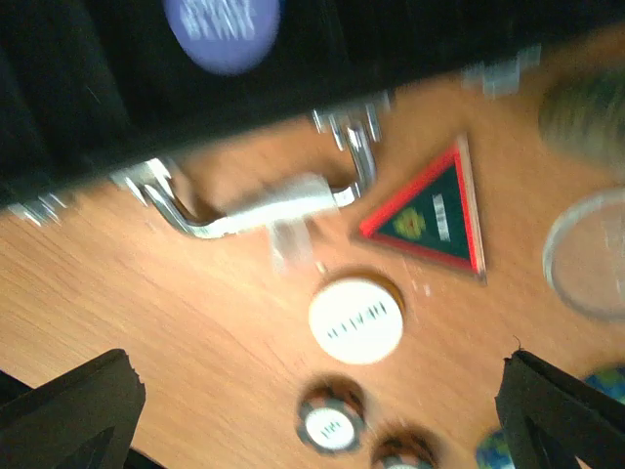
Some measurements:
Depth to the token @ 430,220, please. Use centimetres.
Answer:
18.2 cm.
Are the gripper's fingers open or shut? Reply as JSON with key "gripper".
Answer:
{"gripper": "open"}
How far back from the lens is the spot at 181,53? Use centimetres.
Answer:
17.1 cm.
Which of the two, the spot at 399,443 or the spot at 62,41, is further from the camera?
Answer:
The spot at 399,443.
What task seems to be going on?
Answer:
The gripper seems to be reaching over a table to pick up or sort small objects beside a black case.
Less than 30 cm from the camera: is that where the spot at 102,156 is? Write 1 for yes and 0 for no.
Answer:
1
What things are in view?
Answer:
Black case with metal handle, triangular token, white round cap, small round pieces, clear round object, gripper fingers, wooden table
